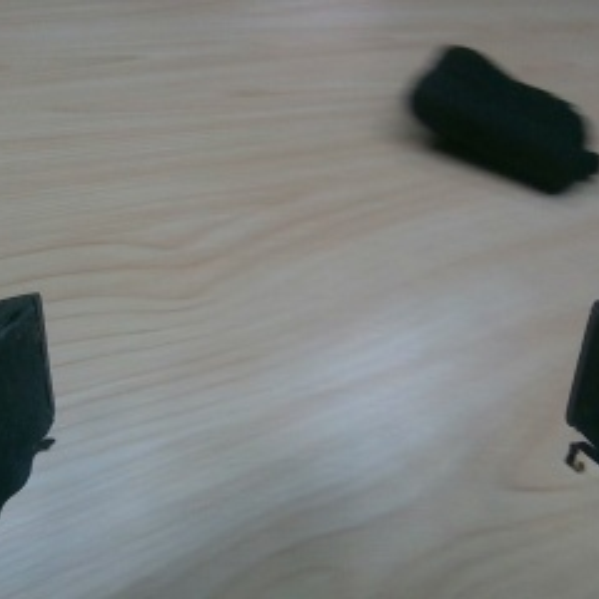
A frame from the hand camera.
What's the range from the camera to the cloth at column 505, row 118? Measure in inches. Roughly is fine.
10
